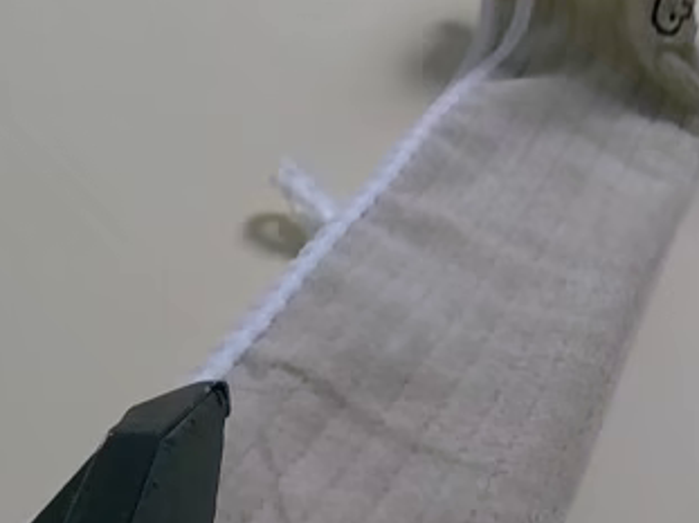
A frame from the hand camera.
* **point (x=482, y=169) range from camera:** 347mm.
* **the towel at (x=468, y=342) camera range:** 275mm.
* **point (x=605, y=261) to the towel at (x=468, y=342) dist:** 69mm.
